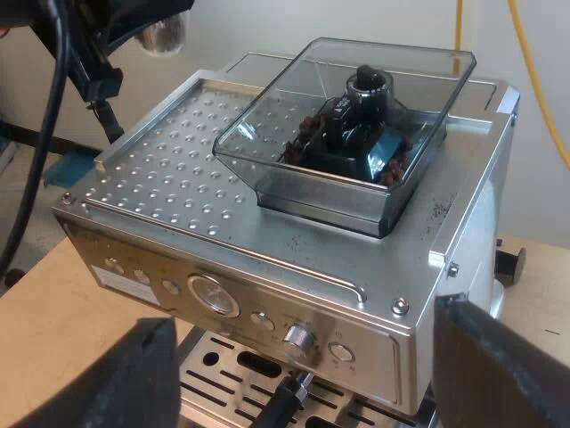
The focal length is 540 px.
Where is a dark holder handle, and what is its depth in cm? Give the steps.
Pixel: (278, 410)
Edge pixels: (272, 395), (296, 411)
Apparent size = sqrt((296 - 272)^2 + (411 - 395)^2) = 29 px
True size: about 2.5 cm
Depth = focal length * true size / apparent size = 540 * 2.5 / 29 = 46.6 cm
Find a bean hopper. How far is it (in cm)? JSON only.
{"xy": [356, 134], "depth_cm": 38.3}
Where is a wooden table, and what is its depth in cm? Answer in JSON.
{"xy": [44, 303], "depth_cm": 81.9}
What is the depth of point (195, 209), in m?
0.408
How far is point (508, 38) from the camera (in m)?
1.083
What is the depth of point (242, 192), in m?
0.417
